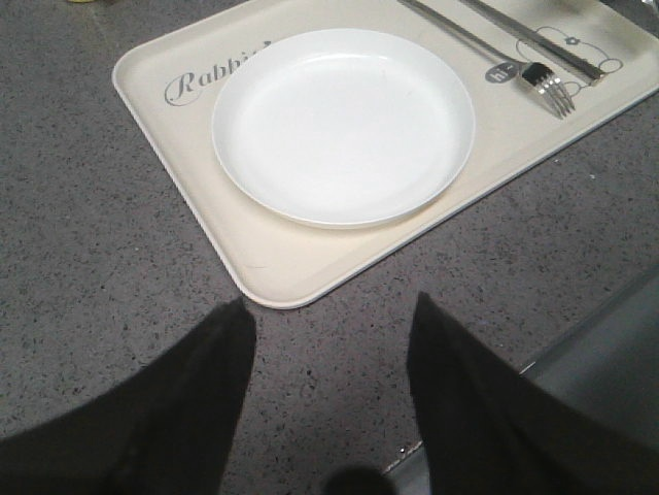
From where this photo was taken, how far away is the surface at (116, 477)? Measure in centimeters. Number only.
6.1
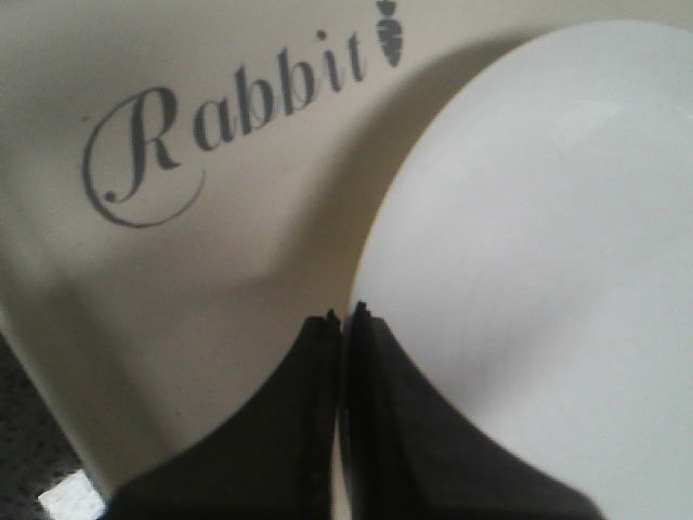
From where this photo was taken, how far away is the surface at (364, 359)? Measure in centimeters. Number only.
10.4
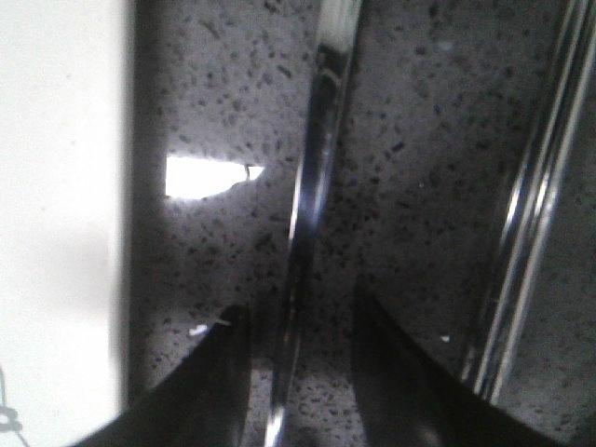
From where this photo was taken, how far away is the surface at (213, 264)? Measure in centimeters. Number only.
12.2
